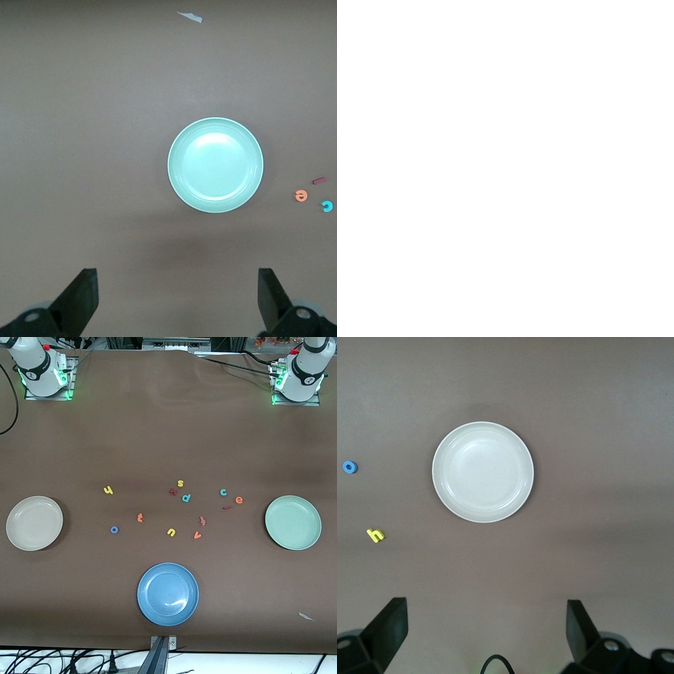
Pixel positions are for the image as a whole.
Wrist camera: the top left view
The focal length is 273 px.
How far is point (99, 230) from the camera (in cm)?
59.8
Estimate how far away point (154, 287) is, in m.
0.609
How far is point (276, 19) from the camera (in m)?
0.559
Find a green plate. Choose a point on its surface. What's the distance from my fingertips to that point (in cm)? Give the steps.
Where the fingertips would meet: pixel (178, 274), depth ≈ 16.4 cm
Green plate: pixel (215, 164), depth ≈ 57.8 cm
Forward = object depth - fingertip depth = 57.8 - 16.4 = 41.4 cm
Right of the fingertips ≈ 5.1 cm
Down from the fingertips ≈ -7.7 cm
Total distance = √(forward² + right² + down²) = √(41.4² + 5.1² + (-7.7)²) = 42.4 cm
